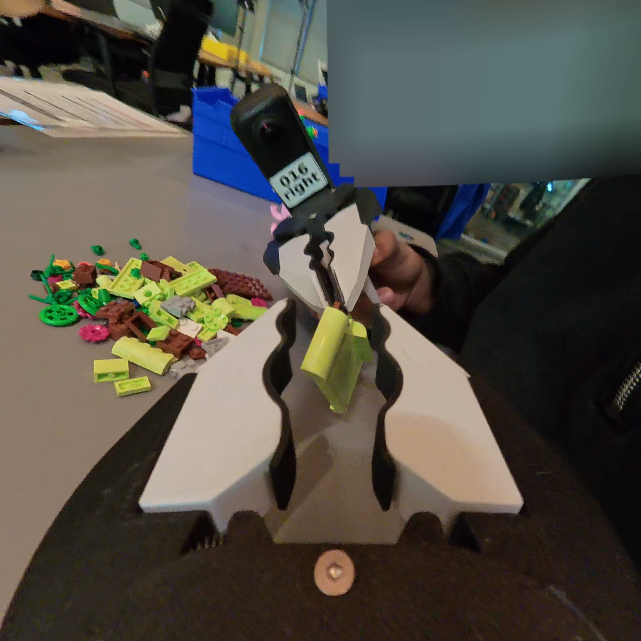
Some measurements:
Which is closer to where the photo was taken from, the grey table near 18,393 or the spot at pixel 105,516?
the spot at pixel 105,516
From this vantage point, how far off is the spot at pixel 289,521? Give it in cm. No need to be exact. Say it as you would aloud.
sixteen centimetres
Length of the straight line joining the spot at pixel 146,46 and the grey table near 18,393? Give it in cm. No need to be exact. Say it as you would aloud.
two hundred ninety centimetres
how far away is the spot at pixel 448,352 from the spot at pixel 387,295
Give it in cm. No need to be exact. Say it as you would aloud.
fourteen centimetres
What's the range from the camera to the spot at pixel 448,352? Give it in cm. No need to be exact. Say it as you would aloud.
thirty-five centimetres
